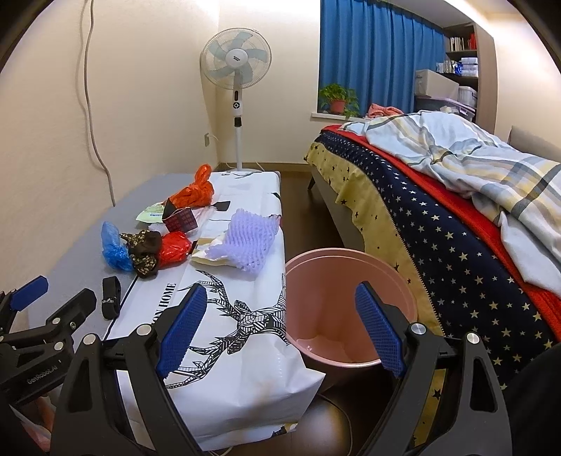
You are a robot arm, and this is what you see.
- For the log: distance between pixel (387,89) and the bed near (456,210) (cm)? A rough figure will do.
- 236 cm
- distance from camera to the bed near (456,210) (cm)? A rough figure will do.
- 24 cm
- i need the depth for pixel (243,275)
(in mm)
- 309 mm
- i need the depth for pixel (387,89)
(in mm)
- 1788 mm
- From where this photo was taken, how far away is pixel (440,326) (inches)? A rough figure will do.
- 9 in
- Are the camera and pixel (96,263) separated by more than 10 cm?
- yes
